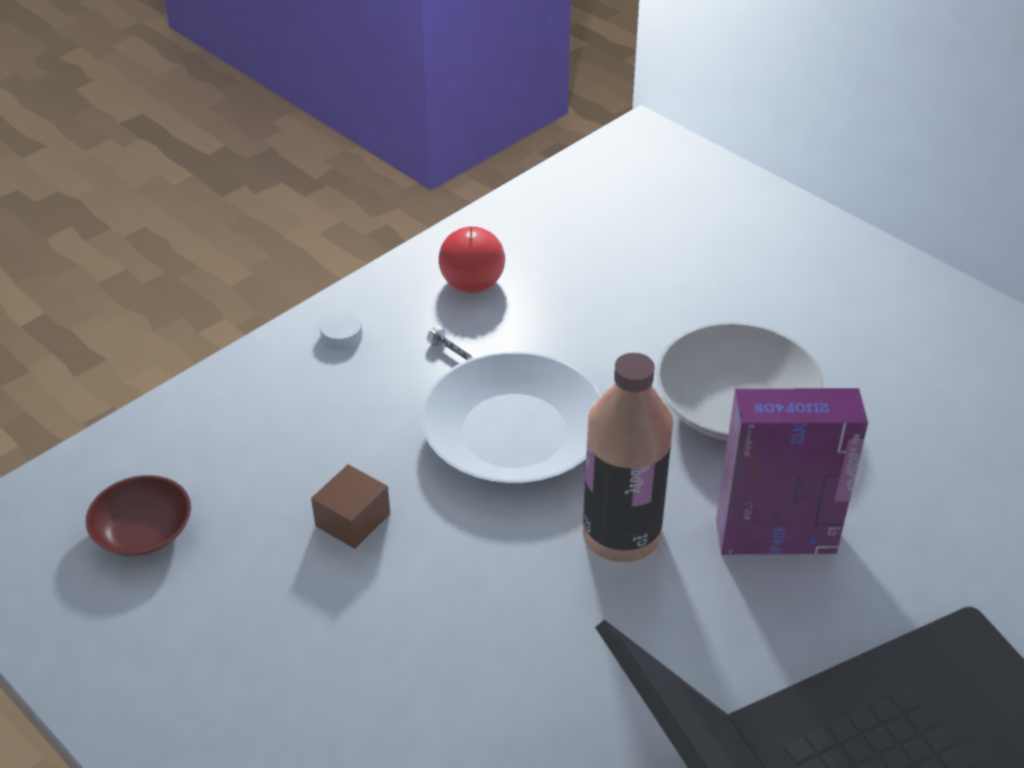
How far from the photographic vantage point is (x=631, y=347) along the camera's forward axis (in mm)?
1362

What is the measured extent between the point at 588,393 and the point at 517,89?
1.466m

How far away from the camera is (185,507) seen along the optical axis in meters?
1.194

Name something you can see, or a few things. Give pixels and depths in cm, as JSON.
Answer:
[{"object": "bottle", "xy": [627, 464], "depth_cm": 109.2}, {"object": "box", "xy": [789, 470], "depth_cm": 110.7}]

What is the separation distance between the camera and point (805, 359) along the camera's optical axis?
1.300 meters

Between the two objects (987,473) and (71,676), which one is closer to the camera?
(71,676)

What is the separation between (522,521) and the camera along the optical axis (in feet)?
3.952

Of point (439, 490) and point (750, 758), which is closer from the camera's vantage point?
point (750, 758)

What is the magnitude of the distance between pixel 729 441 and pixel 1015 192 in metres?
0.438

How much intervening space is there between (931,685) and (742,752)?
0.604 feet

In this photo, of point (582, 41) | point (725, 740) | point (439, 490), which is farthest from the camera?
point (582, 41)

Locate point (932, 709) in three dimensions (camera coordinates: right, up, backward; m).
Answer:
(0.310, -0.240, -1.056)

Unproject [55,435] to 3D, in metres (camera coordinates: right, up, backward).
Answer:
(-0.691, -0.078, -2.165)

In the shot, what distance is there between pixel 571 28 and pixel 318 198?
76.9 cm

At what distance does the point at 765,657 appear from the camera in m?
1.104

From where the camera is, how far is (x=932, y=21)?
4.336 ft

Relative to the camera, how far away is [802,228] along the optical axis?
1495 mm

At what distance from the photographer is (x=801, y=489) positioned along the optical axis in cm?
112.2
